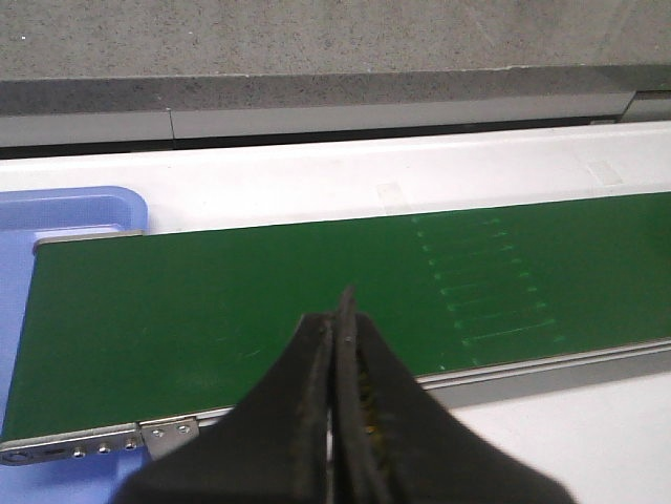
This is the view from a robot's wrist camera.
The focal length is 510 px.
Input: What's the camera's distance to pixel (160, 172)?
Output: around 0.551 meters
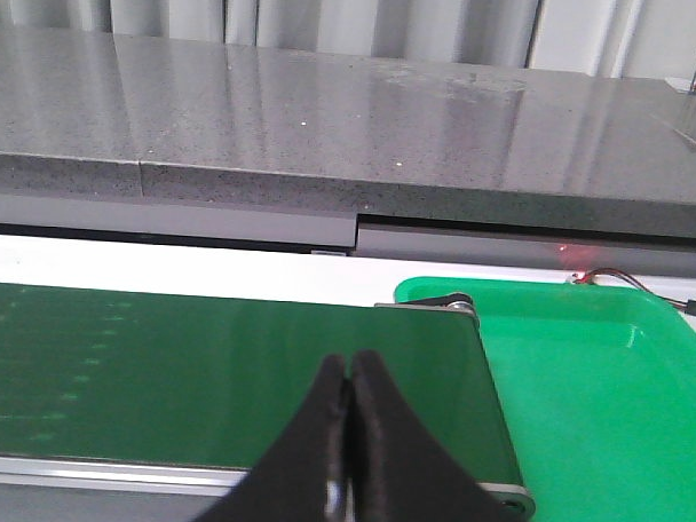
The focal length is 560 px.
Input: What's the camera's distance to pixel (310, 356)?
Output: around 0.374 meters
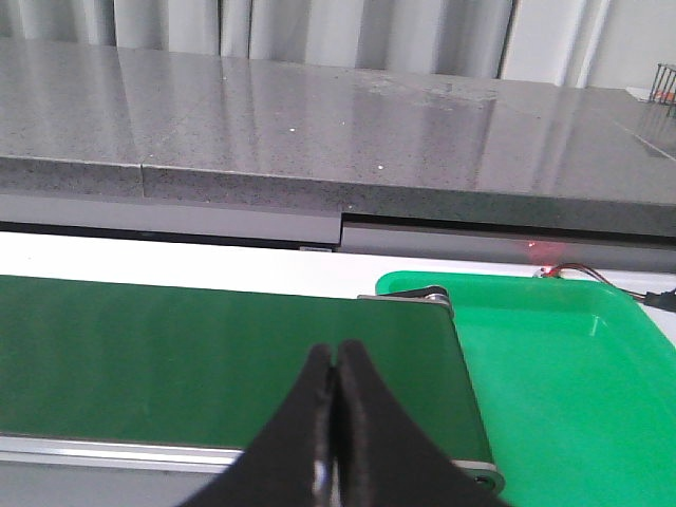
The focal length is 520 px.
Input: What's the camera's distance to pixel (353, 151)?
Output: around 0.660 meters
